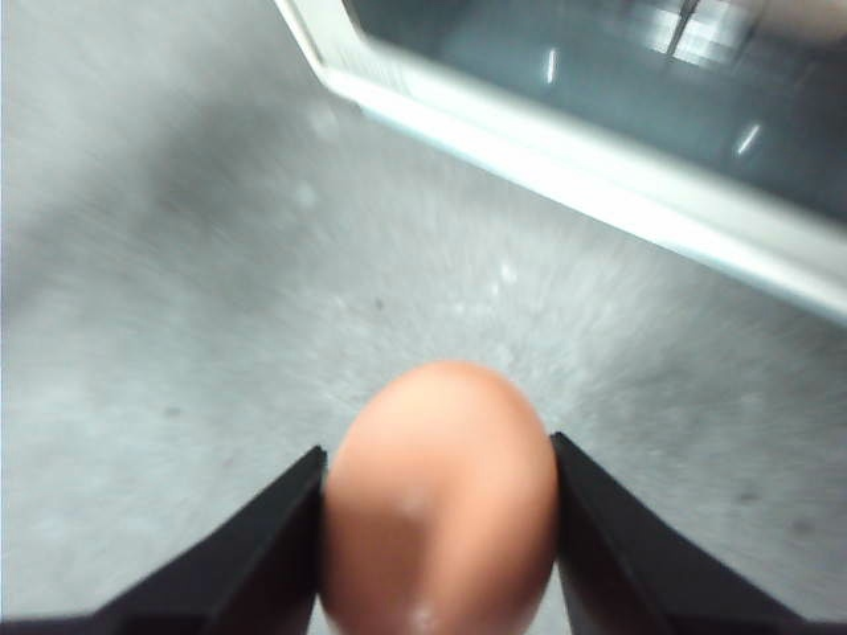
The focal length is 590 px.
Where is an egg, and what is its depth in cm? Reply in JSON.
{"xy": [442, 486], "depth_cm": 8.9}
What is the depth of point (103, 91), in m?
0.395
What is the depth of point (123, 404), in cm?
32.5
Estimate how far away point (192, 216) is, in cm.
35.4
